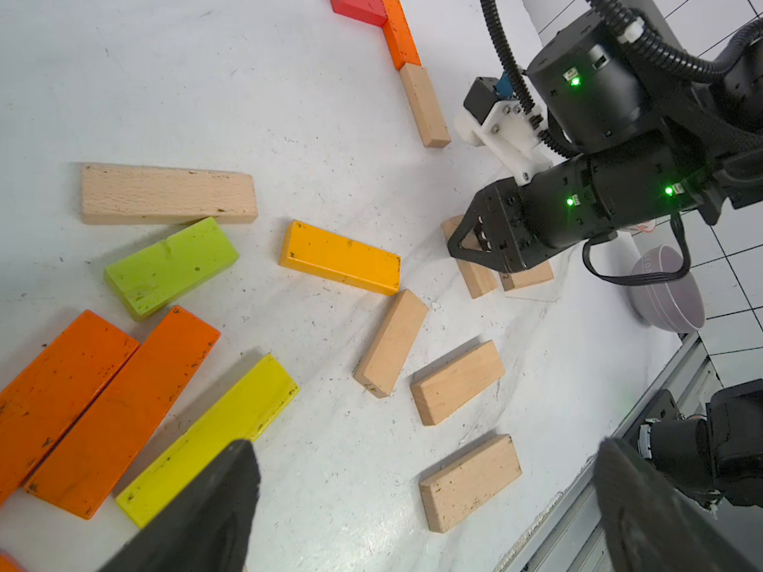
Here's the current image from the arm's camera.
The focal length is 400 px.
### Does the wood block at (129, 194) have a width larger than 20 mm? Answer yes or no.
Yes.

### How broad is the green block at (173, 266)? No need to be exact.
30 mm.

